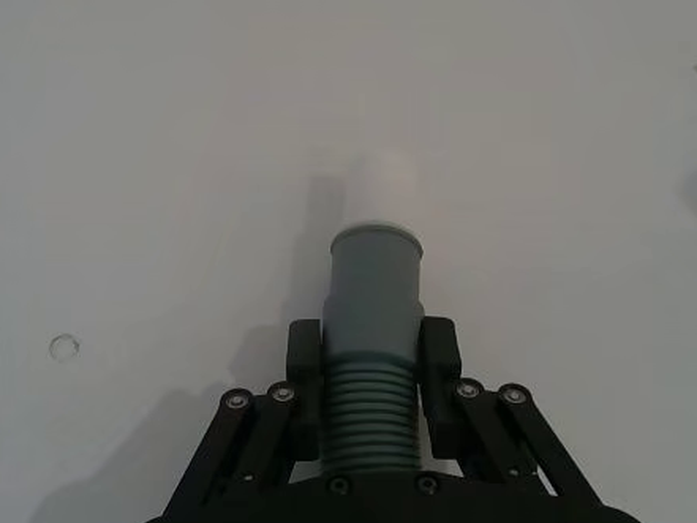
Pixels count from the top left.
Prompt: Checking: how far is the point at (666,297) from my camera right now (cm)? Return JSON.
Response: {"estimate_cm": 20.6}

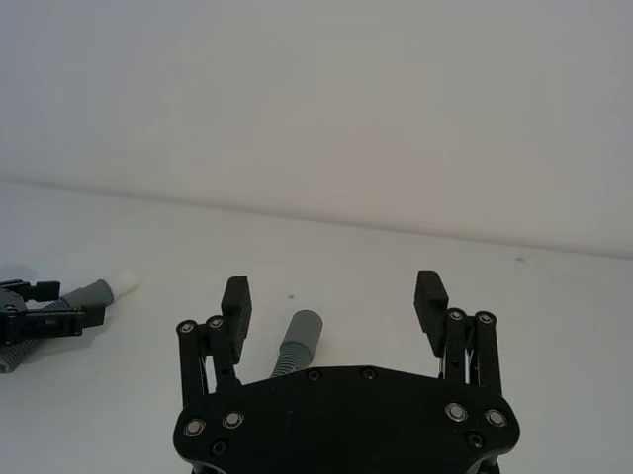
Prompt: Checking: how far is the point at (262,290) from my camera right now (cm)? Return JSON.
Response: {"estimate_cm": 38.6}

